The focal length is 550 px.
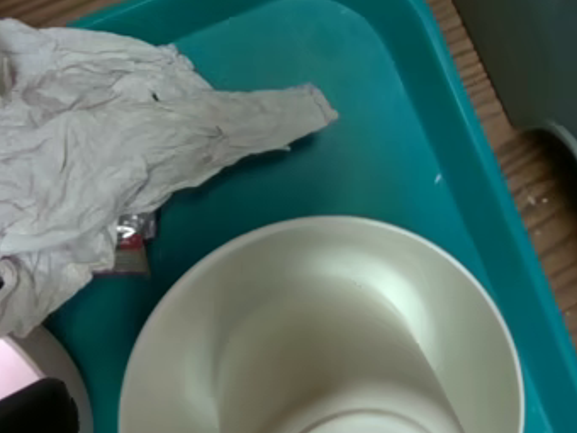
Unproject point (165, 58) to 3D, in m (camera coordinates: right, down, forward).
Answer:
(-0.041, -0.053, 0.188)

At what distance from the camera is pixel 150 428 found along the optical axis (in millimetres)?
163

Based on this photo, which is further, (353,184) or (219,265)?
(353,184)

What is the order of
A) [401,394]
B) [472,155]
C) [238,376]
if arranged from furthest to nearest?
[472,155]
[238,376]
[401,394]

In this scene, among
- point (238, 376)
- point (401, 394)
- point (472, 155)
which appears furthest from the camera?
point (472, 155)

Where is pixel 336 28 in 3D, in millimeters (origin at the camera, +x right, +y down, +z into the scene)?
(18, -69, 201)

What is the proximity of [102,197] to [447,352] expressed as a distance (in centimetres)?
11.1

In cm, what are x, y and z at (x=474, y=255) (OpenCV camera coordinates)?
(7.2, 1.5, 20.7)

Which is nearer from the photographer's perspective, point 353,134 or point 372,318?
point 372,318

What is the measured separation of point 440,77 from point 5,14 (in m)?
0.15

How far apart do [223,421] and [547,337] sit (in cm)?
12.4

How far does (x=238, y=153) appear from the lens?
0.17 m

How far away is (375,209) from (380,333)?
65 mm

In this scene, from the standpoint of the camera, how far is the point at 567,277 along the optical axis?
212mm

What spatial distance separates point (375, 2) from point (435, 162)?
62 millimetres

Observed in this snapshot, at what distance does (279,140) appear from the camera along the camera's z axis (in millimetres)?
169

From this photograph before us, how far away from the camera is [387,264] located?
15.8 centimetres

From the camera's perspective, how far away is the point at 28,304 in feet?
0.53

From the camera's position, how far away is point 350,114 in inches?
7.94

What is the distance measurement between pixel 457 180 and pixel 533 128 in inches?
1.33

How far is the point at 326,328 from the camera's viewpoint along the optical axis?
0.487ft

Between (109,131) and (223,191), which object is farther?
(223,191)

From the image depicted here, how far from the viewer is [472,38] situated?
0.666 feet
